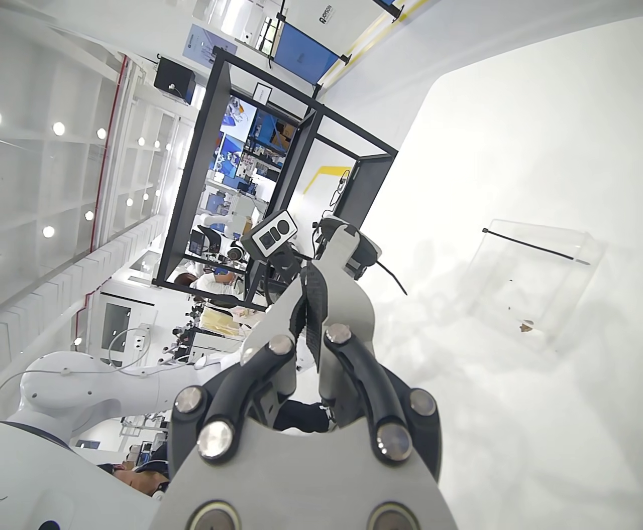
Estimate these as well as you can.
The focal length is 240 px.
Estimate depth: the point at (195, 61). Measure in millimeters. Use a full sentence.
The distance between the lens and the point at (195, 61) is 2315 mm.
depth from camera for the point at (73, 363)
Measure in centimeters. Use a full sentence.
The range from the camera to the point at (73, 363) is 35.6 cm.
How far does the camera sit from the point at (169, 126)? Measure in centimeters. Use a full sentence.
From where the picture was taken, the point at (169, 126) is about 434.4 cm away.
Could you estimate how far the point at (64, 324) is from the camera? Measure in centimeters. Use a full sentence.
The distance between the lens and the point at (64, 324) is 314.1 cm.
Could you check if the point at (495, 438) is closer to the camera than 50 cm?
Yes.
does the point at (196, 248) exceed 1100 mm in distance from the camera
Yes.
